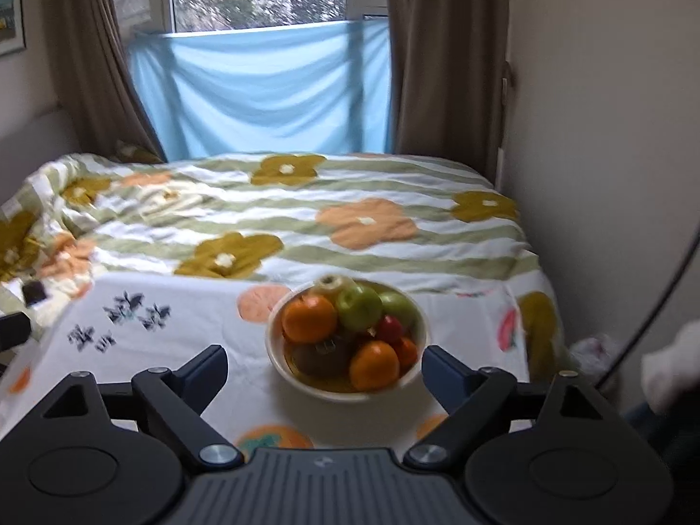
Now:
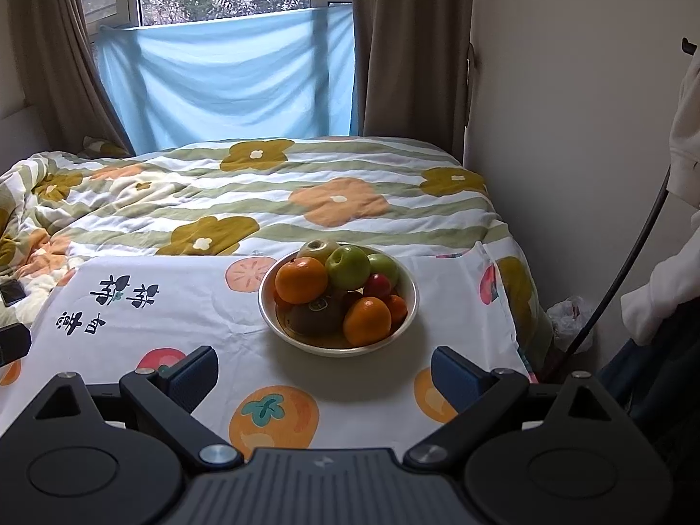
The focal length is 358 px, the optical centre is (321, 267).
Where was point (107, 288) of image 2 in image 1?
[120, 305]
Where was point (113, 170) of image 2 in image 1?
[142, 177]
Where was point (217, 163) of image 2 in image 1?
[246, 176]
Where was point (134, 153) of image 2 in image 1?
[165, 160]
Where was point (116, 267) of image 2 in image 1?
[131, 284]
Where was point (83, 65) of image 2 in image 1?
[116, 69]
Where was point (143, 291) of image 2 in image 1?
[155, 312]
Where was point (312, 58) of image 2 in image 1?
[347, 72]
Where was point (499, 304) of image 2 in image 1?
[516, 353]
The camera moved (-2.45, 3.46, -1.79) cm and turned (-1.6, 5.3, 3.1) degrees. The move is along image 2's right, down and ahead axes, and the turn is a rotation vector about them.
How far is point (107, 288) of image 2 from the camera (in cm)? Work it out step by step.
In image 1: (120, 305)
Lens distortion: too large to triangulate
Estimated depth ≈ 50.5 cm
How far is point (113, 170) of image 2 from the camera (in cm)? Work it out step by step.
In image 1: (142, 177)
Lens distortion: too large to triangulate
Estimated depth ≈ 124.9 cm
